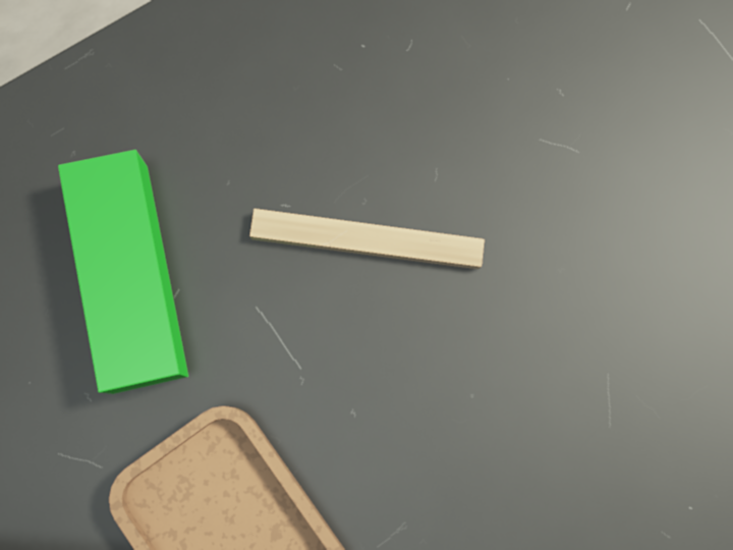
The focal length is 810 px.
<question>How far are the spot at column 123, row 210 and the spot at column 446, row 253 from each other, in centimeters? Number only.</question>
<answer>13.7</answer>
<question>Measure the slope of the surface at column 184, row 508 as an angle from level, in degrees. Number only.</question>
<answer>0</answer>
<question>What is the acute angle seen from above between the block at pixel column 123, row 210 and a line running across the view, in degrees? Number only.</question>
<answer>77</answer>
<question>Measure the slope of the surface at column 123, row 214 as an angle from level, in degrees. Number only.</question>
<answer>0</answer>
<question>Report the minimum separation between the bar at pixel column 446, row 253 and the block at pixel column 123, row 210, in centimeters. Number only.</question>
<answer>3.8</answer>
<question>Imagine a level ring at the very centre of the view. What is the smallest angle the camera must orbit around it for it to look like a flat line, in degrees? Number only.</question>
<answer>79</answer>
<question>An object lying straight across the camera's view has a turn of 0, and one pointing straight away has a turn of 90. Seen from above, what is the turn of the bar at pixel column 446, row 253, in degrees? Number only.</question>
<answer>7</answer>
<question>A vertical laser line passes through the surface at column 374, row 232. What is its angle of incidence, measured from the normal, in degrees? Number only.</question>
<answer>0</answer>
